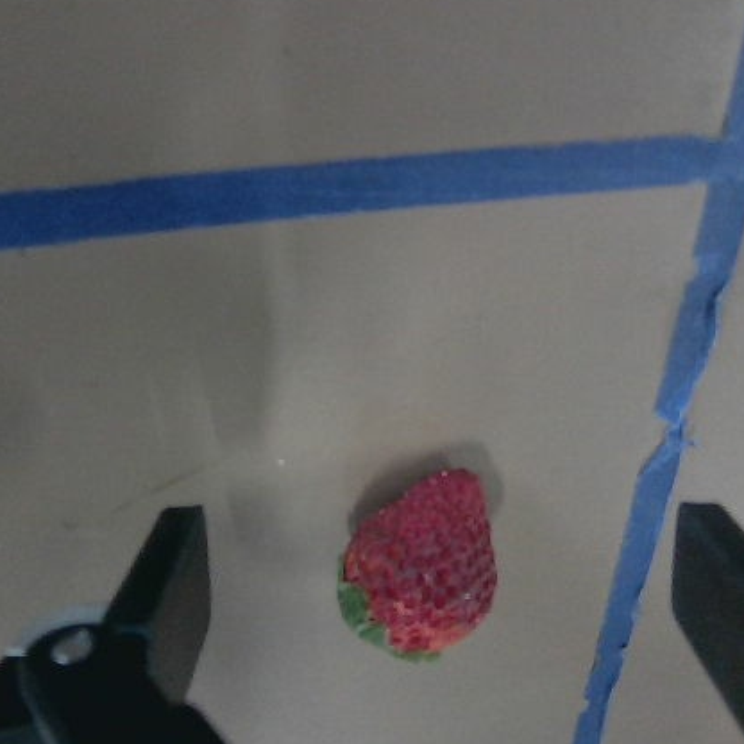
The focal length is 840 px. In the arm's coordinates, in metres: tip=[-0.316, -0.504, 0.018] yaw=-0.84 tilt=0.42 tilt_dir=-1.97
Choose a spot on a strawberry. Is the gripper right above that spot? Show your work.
Strawberry: pixel (419, 567)
Spot straight below the gripper: (425, 489)
Gap right in the image ≈ -0.004 m
Gap up in the image ≈ -0.009 m
Image right, in the arm's axes = (cos(yaw), sin(yaw)) = (cos(-0.84), sin(-0.84)) = (0.667, -0.745)
Image up, in the arm's axes = (-sin(yaw), cos(yaw)) = (0.745, 0.667)
Move = gap right · image right + gap up · image up = -0.004 · (0.667, -0.745) + (-0.009) · (0.745, 0.667) = (-0.009, -0.003) m
Target = tip + move = (-0.316, -0.504) + (-0.009, -0.003) = (-0.325, -0.507) m
Distance to move = √((-0.009)² + (-0.003)²) = 0.009 m
Lined up (within 0.02 m)? 0.009 < 0.02, so yes
